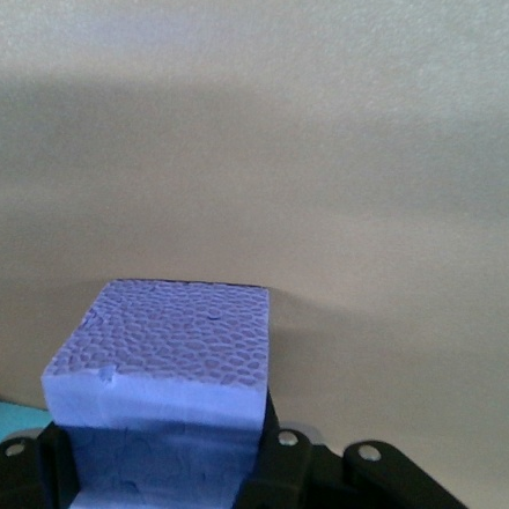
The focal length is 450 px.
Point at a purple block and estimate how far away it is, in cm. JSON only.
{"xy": [156, 386], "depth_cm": 10.6}
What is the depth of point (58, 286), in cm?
17.3
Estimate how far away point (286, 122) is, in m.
0.142
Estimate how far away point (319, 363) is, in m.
0.171
